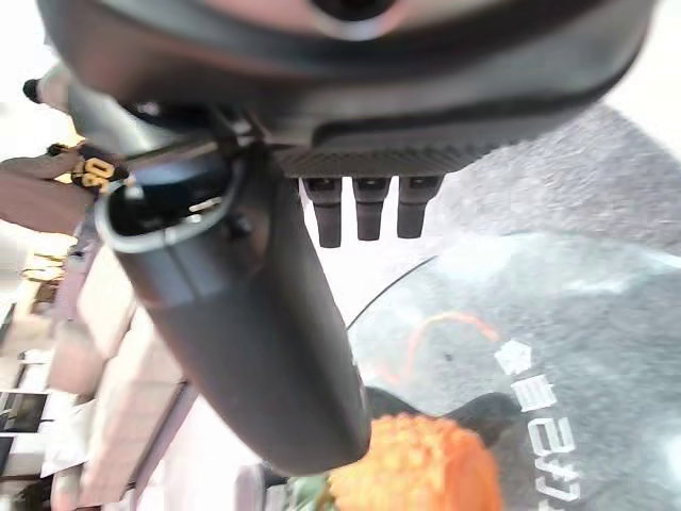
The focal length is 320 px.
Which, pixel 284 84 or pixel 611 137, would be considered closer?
pixel 284 84

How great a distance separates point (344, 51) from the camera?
0.04 meters

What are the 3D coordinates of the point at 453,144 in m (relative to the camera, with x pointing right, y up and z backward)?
(0.021, 0.022, -0.059)

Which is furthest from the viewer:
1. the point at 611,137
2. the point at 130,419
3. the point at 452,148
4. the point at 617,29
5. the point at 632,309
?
the point at 130,419

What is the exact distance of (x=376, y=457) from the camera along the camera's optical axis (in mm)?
237

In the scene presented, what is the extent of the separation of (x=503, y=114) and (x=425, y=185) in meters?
0.08

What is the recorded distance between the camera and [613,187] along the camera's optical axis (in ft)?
1.47

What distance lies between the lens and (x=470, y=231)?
2.010 feet

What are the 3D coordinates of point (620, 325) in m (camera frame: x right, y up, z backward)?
(0.157, -0.034, -0.177)

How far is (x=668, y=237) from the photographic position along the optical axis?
0.39 meters

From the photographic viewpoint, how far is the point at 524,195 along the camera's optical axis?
54.6 cm

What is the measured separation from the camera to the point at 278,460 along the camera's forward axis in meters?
0.07

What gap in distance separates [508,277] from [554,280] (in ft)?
0.10

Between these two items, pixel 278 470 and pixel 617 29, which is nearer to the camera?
pixel 617 29

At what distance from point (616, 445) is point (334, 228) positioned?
0.19 metres

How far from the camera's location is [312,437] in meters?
0.07

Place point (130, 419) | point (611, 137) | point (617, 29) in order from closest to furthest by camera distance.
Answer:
point (617, 29) < point (611, 137) < point (130, 419)

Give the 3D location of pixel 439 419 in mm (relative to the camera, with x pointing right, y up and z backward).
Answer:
(78, -120, -248)

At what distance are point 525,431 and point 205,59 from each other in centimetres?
25.0

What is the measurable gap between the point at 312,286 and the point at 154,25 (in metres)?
0.04

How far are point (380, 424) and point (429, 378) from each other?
57 mm

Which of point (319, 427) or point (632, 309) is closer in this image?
point (319, 427)

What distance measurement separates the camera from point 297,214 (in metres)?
0.06
